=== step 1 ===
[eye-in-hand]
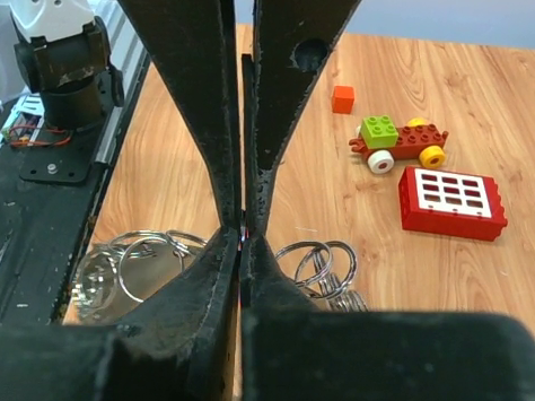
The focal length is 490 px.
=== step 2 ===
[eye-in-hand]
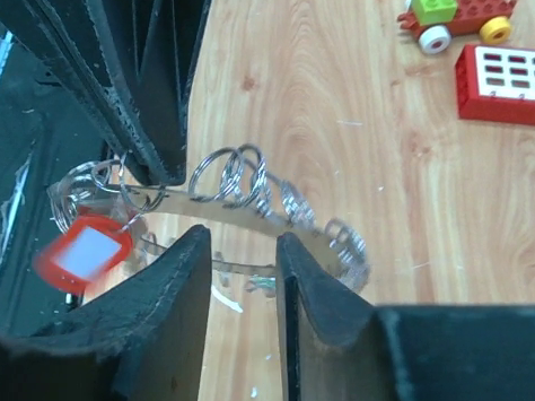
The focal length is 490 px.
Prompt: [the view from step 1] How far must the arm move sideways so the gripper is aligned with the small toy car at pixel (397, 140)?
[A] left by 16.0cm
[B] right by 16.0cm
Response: B

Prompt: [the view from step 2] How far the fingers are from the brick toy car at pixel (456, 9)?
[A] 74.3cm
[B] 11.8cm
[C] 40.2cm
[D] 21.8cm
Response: C

